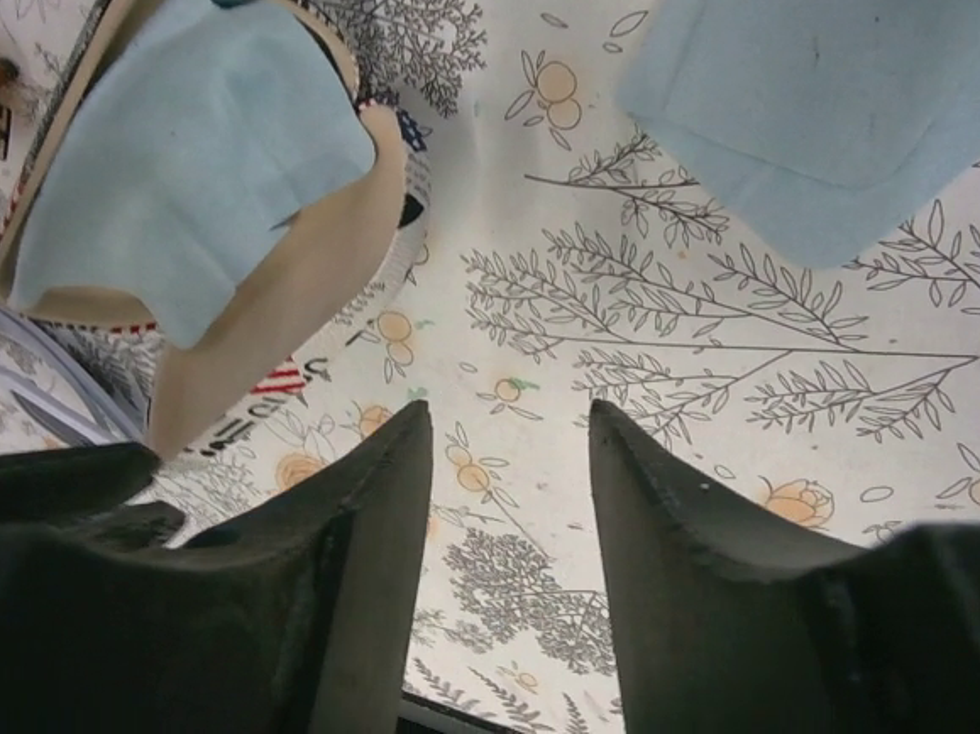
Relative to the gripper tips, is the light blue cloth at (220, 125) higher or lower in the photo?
Higher.

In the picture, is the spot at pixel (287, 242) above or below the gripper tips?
Above.

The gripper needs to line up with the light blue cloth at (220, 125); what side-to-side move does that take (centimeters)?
Left: 8.1 cm.

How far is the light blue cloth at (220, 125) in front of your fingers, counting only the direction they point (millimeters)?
84 mm.

